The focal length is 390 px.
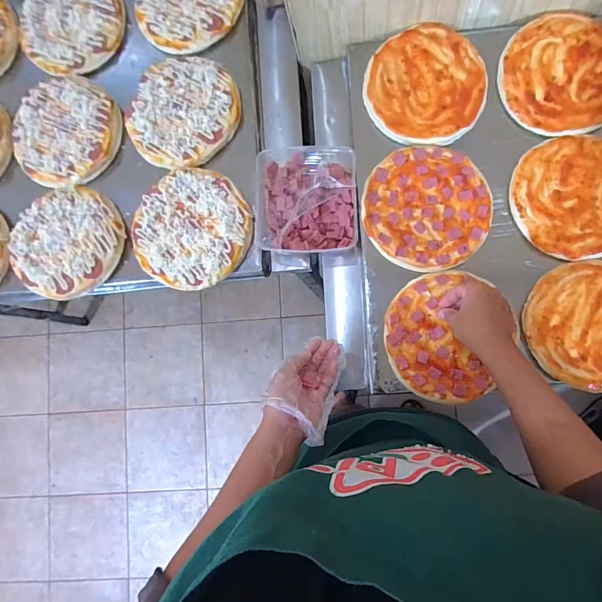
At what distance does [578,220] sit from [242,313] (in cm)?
113.6

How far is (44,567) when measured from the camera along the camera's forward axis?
1.49 metres

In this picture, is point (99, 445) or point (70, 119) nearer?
point (70, 119)

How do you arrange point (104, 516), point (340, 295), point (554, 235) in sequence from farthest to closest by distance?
point (104, 516) > point (340, 295) > point (554, 235)

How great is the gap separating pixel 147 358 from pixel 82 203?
0.93 m

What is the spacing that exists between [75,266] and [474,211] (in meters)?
0.66

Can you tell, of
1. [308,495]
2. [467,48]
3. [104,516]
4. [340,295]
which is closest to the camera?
[308,495]

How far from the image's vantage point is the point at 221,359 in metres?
1.44

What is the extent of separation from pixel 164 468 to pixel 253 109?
4.182 feet

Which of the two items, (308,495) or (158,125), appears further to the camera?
(158,125)

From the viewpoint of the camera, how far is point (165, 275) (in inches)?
26.49

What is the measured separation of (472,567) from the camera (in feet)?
0.59

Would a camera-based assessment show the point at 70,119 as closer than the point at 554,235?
No

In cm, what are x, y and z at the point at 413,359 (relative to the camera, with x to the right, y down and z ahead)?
(17.7, 9.3, 58.0)

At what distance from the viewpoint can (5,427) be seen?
160.0cm

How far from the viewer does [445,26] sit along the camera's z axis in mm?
651

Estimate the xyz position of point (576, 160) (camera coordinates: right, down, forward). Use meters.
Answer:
(0.447, -0.225, 0.591)

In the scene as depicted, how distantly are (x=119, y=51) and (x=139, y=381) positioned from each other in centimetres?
110.9

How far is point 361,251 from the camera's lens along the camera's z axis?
0.65 metres

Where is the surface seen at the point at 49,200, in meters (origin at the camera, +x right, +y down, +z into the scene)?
(-0.427, -0.168, 0.746)

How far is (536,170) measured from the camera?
0.60m

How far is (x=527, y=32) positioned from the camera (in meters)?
0.62

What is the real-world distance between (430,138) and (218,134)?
35.6 centimetres
